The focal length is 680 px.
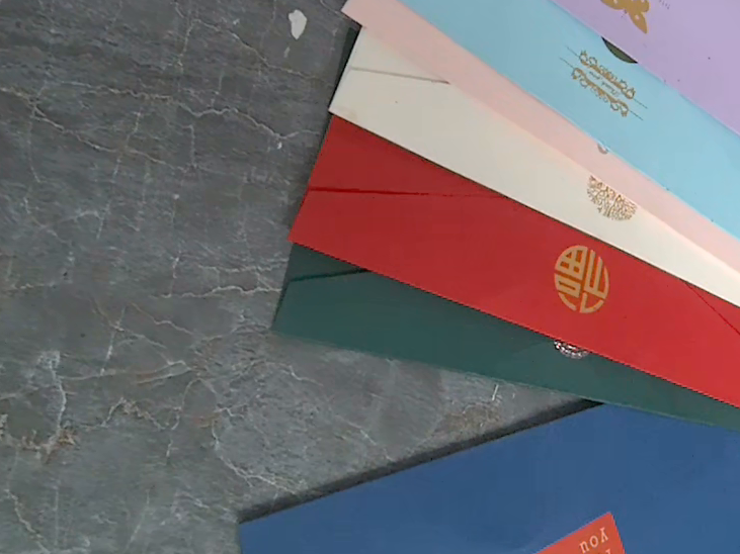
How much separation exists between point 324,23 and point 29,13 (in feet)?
0.301

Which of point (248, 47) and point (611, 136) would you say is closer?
point (248, 47)

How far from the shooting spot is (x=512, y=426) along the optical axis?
0.256m

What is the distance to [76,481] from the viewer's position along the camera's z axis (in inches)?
8.94

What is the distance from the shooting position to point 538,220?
0.267 metres

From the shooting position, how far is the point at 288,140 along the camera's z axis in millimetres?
253

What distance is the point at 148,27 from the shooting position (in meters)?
0.248

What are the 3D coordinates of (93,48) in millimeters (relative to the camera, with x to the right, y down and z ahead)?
(-86, -71, 244)

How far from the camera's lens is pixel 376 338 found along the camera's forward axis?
25.0cm

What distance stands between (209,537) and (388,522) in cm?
5.6

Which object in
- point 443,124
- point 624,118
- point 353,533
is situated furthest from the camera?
point 624,118

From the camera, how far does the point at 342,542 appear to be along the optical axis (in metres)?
0.238

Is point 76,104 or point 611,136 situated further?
point 611,136

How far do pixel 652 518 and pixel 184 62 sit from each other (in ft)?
0.780

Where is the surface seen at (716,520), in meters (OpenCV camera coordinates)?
(0.146, 0.096, 0.267)

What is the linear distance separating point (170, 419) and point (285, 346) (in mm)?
39

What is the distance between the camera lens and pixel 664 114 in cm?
28.8

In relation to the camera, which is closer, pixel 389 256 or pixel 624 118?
pixel 389 256

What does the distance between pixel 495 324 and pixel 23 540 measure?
0.511 feet

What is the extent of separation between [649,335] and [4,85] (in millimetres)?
240

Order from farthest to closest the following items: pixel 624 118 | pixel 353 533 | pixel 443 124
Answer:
pixel 624 118 > pixel 443 124 > pixel 353 533

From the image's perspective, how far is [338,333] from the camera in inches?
9.75

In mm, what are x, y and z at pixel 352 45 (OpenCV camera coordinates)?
(-4, -84, 264)
